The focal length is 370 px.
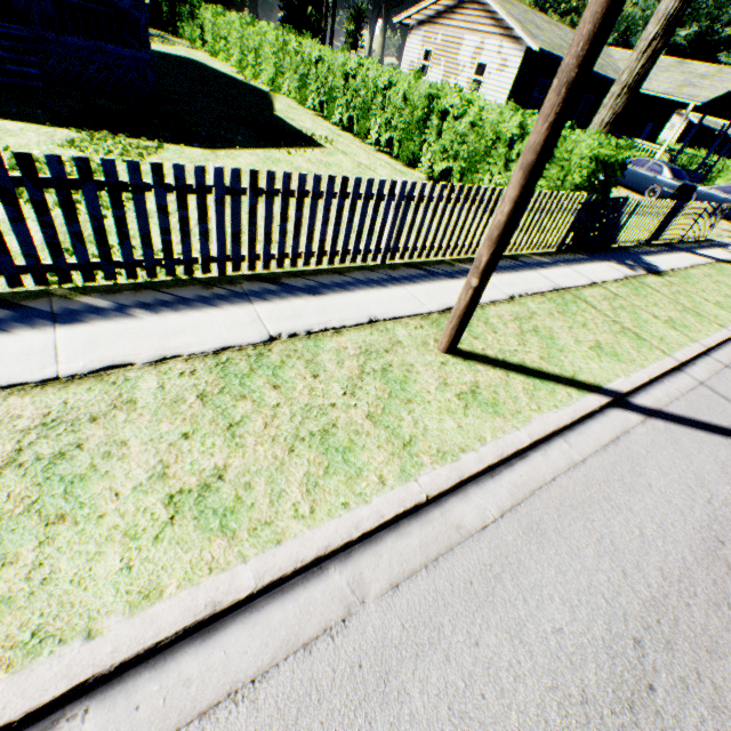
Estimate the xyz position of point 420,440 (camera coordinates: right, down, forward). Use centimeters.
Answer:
(49, 66, 320)

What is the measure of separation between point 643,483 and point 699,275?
9022mm

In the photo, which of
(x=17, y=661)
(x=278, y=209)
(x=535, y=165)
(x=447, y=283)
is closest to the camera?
(x=17, y=661)

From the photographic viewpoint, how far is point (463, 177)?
33.5ft

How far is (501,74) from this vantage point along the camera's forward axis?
2020cm

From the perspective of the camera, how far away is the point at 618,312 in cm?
639

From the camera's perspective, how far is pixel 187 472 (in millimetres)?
2523

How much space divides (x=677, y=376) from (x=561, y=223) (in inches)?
162

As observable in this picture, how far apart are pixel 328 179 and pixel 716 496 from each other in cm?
543

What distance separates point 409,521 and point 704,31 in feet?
258

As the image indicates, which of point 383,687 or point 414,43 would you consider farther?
point 414,43

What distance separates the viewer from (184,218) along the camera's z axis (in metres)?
3.94

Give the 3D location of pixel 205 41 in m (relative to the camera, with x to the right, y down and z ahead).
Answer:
(-11.18, -22.56, 25.47)

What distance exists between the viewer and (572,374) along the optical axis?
456 centimetres

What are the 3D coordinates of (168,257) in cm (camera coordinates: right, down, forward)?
(-222, -121, 411)

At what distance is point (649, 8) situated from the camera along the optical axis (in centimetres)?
5584

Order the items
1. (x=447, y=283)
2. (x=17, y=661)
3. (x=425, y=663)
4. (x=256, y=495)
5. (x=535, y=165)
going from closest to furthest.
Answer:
1. (x=17, y=661)
2. (x=425, y=663)
3. (x=256, y=495)
4. (x=535, y=165)
5. (x=447, y=283)

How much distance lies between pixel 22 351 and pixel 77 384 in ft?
2.05

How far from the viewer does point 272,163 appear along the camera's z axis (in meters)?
8.86

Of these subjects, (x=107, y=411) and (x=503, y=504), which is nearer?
(x=107, y=411)

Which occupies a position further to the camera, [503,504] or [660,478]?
[660,478]

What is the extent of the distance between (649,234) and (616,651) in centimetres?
1226

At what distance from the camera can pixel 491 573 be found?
258 cm
